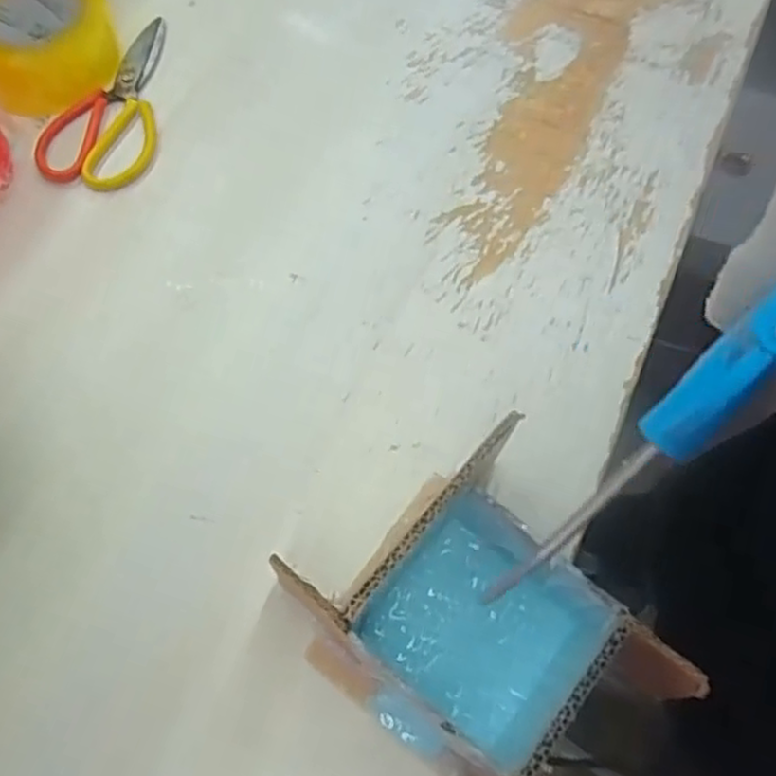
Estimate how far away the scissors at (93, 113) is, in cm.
62.6
